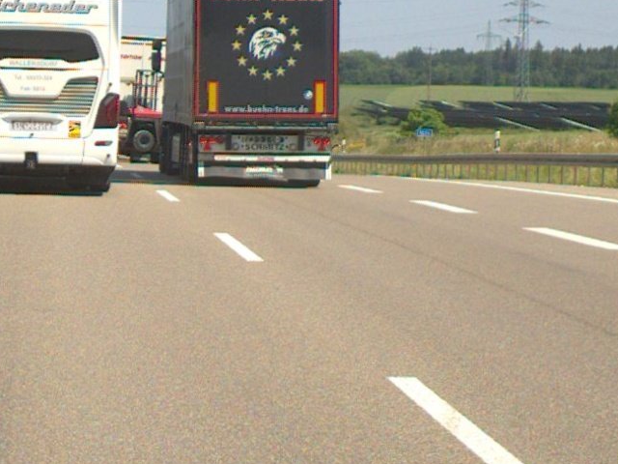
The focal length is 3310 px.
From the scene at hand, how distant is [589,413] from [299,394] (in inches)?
59.2

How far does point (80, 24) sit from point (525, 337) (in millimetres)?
27035

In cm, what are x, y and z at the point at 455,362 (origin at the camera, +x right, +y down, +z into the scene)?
(80, 71, 1828)

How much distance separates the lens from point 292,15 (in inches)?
2236

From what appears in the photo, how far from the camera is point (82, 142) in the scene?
153 ft

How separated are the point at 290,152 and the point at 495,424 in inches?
1656

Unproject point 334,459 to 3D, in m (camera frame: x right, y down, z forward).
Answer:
(0.10, 0.92, 13.60)

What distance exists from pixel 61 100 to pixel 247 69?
414 inches

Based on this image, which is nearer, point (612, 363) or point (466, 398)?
point (466, 398)

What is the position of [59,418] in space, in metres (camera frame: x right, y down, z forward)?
(-1.13, 0.83, 14.94)

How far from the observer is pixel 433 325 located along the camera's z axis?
68.9 feet

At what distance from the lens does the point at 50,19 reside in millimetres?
46482

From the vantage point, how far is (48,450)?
13634mm

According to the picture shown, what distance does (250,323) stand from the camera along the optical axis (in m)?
21.1

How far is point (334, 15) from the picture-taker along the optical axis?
56838mm

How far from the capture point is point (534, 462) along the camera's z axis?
13557mm

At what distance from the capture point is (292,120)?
56839 mm

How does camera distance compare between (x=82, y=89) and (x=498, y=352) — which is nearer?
(x=498, y=352)

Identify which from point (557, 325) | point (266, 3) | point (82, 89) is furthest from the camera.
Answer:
point (266, 3)

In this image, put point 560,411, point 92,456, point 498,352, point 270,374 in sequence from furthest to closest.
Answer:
point 498,352 → point 270,374 → point 560,411 → point 92,456

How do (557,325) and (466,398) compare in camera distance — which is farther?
(557,325)

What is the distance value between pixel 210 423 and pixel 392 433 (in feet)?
2.80

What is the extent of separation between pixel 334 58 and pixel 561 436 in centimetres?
4247
